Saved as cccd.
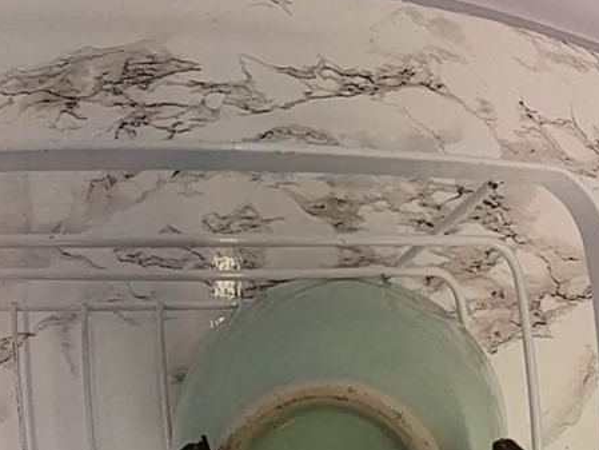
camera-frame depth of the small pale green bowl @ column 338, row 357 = 0.108 m
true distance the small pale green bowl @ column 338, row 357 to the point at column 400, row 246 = 0.117 m
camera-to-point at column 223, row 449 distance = 0.094 m
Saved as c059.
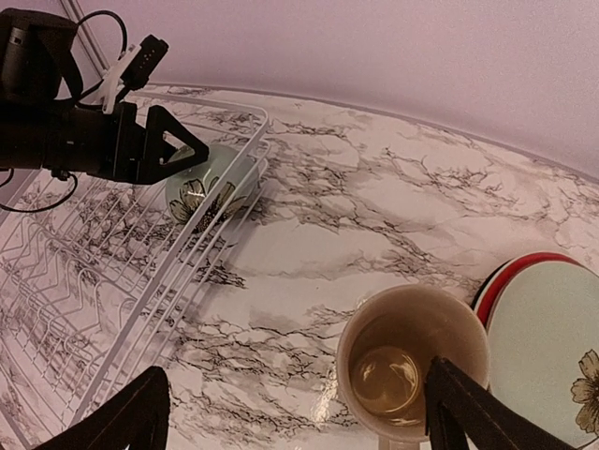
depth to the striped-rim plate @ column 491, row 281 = 0.270 m
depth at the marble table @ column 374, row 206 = 0.379 m
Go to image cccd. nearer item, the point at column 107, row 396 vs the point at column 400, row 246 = The point at column 107, row 396
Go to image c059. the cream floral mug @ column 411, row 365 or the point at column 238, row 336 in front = The cream floral mug @ column 411, row 365
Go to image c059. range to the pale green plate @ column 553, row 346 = 0.236 m
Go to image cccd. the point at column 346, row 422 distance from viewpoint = 0.096 m
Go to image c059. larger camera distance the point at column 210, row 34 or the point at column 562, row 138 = The point at column 210, row 34
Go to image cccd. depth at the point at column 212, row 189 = 0.202 m
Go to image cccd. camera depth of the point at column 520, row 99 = 0.268 m
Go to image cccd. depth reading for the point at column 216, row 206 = 0.200 m
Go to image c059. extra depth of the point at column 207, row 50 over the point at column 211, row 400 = 0.247 m
